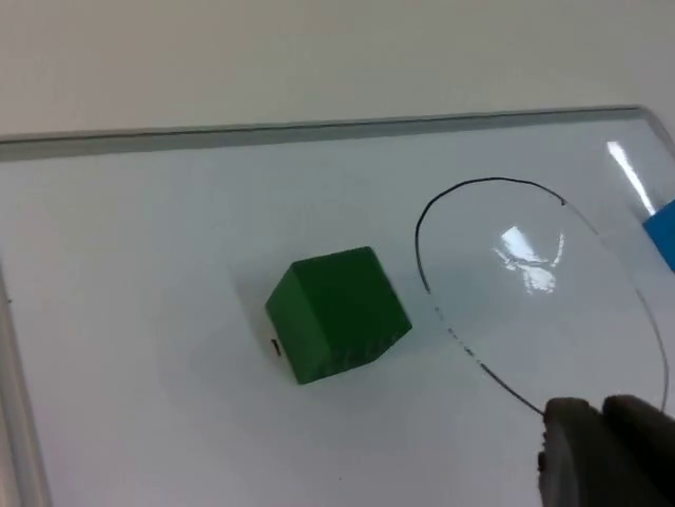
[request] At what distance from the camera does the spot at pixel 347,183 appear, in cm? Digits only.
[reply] 43.9
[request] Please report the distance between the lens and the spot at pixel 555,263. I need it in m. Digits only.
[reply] 0.473
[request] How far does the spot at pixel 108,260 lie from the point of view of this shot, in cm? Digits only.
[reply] 34.7
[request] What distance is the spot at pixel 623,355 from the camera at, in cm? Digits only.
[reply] 45.0
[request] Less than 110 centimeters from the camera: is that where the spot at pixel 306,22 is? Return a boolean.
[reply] True
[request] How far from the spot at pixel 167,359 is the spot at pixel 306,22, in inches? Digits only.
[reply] 12.4
